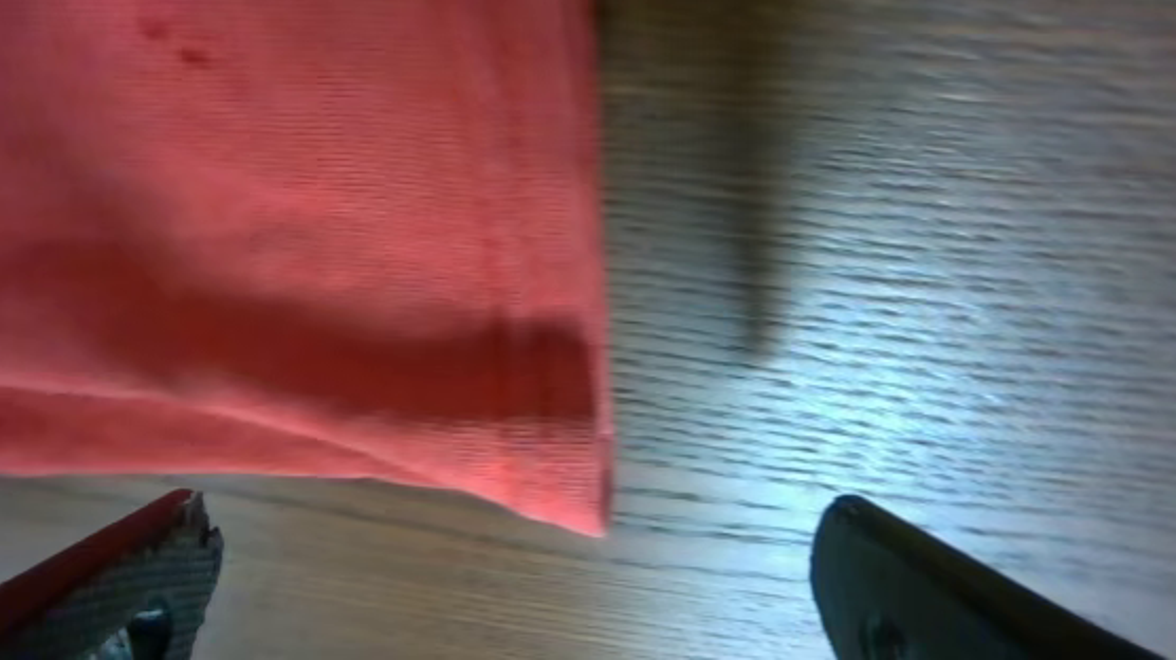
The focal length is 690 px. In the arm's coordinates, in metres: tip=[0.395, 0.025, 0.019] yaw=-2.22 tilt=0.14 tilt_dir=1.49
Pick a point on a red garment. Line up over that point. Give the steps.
Red garment: pixel (221, 218)
Spot straight below the gripper: (528, 432)
Offset right in the picture: about -0.049 m
Offset up in the picture: about 0.033 m
Picture right, in the arm's axes = (cos(yaw), sin(yaw)) = (cos(-2.22), sin(-2.22)) = (-0.605, -0.797)
Picture up, in the arm's axes = (-sin(yaw), cos(yaw)) = (0.797, -0.605)
Move = offset right * picture right + offset up * picture up = -0.049 * (-0.605, -0.797) + 0.033 * (0.797, -0.605) = (0.056, 0.019) m
Target = tip + move = (0.395, 0.025) + (0.056, 0.019) = (0.451, 0.044) m
Length of the move = sqrt(0.056^2 + 0.019^2) = 0.059 m
Already lined up (within 0.02 m)? 0.059 >= 0.02, so no
